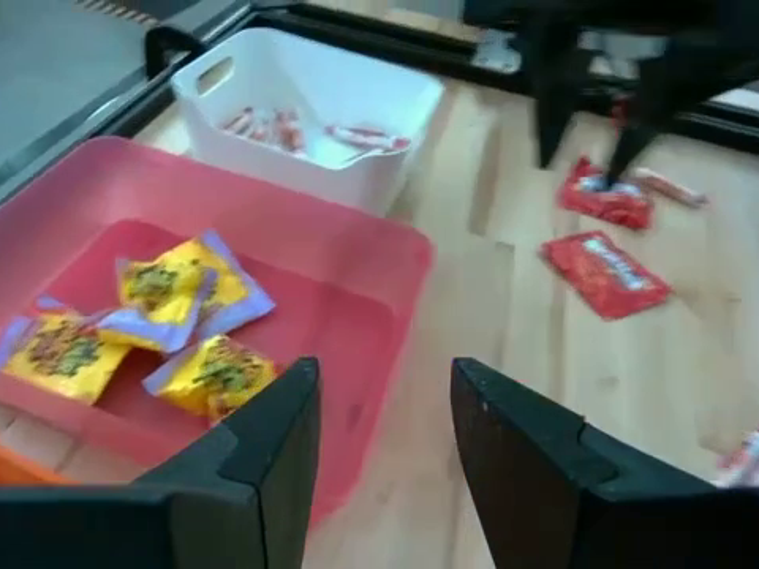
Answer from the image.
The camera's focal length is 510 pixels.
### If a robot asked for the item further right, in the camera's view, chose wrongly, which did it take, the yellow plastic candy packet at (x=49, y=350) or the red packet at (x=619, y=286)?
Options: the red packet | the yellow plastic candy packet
the yellow plastic candy packet

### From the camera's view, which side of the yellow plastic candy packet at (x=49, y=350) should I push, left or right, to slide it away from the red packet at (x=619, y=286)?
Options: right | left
right

